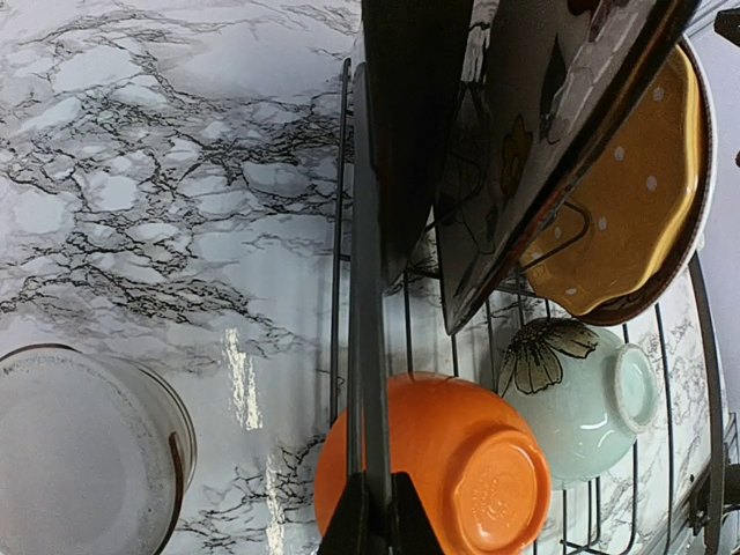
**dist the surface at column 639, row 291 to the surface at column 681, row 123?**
The distance separating the surface at column 639, row 291 and the surface at column 681, row 123 is roughly 79 mm.

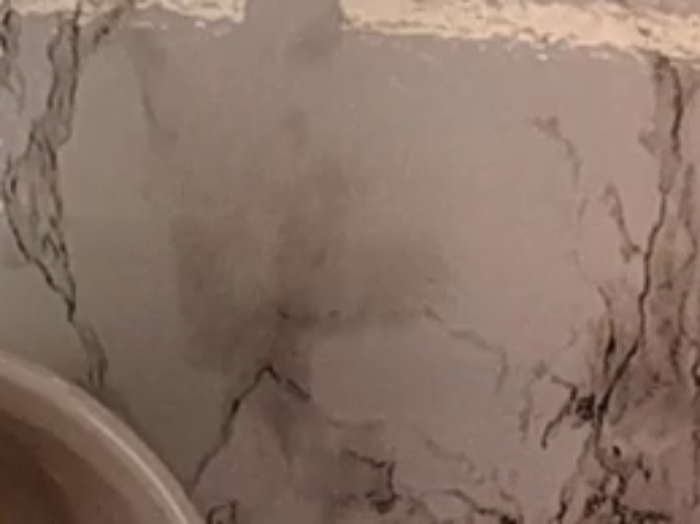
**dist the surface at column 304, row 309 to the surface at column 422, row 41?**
The distance separating the surface at column 304, row 309 and the surface at column 422, row 41 is roughly 56 mm.

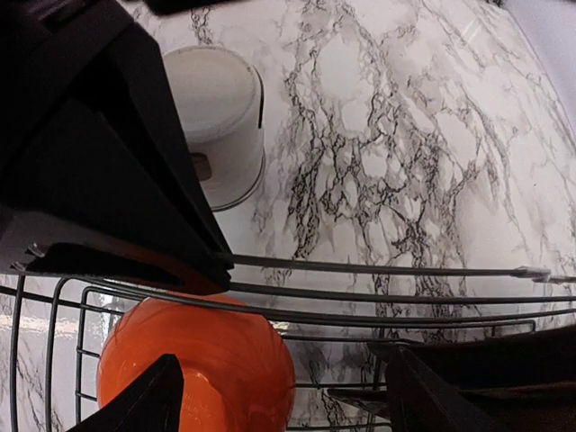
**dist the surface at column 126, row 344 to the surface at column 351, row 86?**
The distance separating the surface at column 126, row 344 and the surface at column 351, row 86 is roughly 248 mm.

